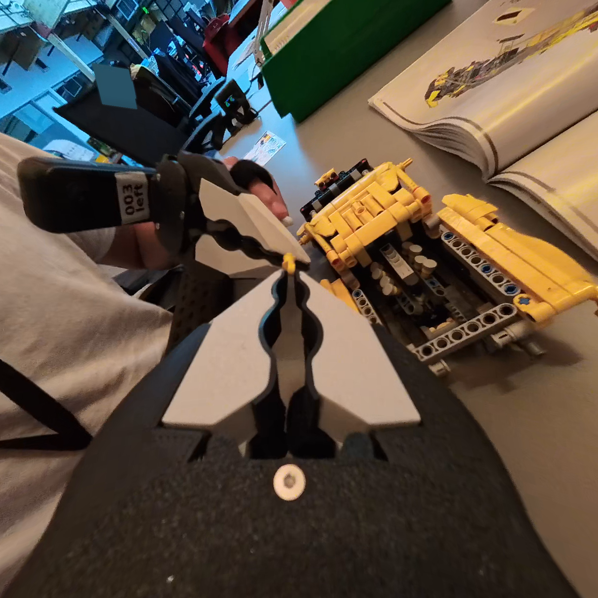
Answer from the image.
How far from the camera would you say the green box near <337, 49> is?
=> roughly 39.8 cm
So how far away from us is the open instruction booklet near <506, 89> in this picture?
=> roughly 19.4 cm
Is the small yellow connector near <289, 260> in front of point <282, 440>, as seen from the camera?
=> yep
